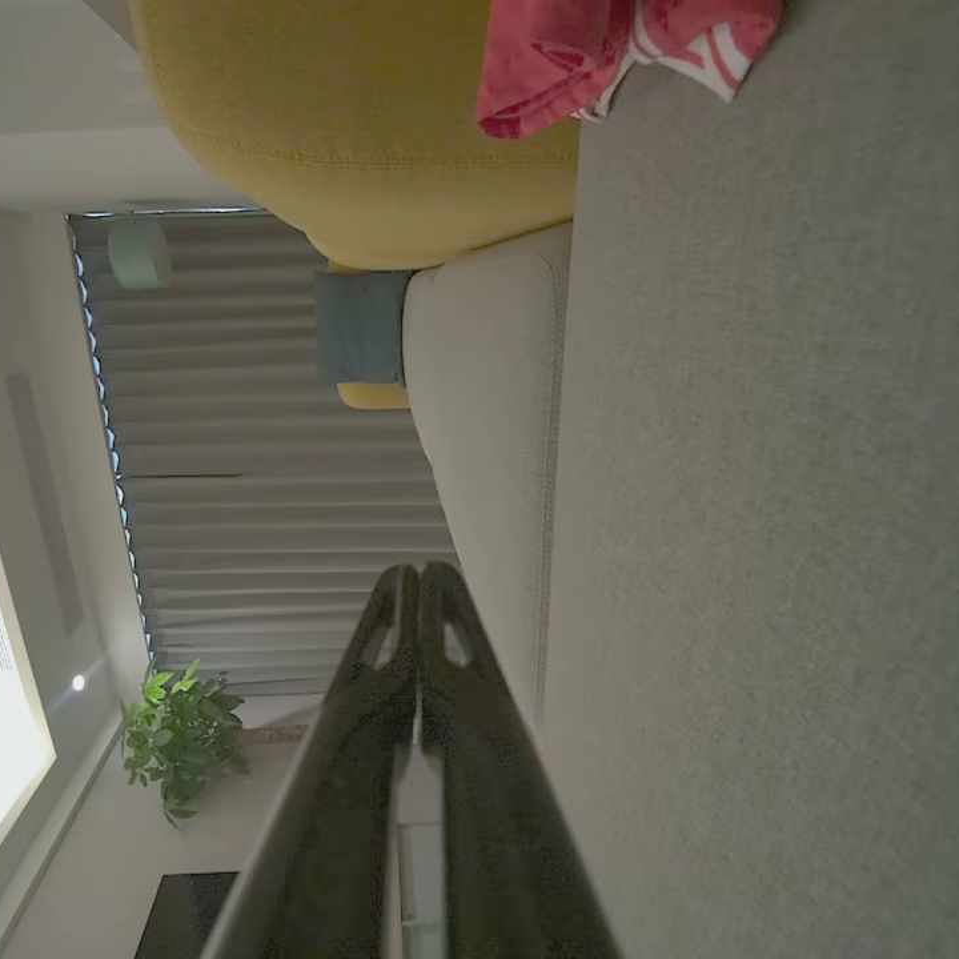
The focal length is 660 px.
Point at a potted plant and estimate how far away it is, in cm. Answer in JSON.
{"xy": [184, 754], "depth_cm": 349.9}
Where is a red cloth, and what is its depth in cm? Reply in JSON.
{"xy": [564, 44], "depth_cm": 17.7}
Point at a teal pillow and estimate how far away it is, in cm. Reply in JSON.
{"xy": [362, 341], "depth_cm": 276.3}
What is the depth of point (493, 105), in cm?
27.0
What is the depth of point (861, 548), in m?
0.154
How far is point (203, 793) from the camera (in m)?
3.579
